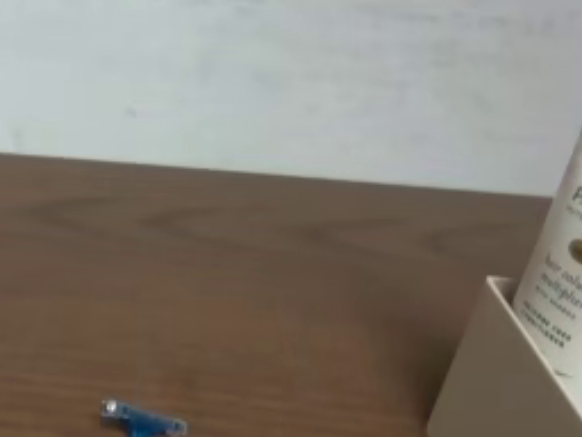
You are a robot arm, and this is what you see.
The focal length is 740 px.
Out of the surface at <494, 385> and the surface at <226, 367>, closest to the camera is the surface at <494, 385>.
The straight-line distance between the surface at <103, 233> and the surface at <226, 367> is 15.7 centimeters.
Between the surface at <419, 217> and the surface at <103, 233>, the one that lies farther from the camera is the surface at <419, 217>.
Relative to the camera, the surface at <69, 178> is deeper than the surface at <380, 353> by 12.9 centimeters.
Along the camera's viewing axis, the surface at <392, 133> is 65.0 centimeters out.
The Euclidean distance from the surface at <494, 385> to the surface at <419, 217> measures 30.7 centimeters.
